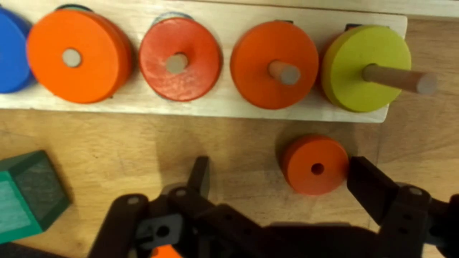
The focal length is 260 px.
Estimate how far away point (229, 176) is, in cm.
16.0
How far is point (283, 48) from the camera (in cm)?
10.8
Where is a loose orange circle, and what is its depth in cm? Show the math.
Pixel: (304, 165)
Edges: (284, 175), (346, 152)
Apparent span = sqrt((346 - 284)^2 + (175 - 152)^2) = 66 px
Physical span ≈ 3.7 cm
Distance from the camera = focal length * physical span / apparent span = 260 * 3.7 / 66 = 14.6 cm
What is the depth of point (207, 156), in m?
0.155
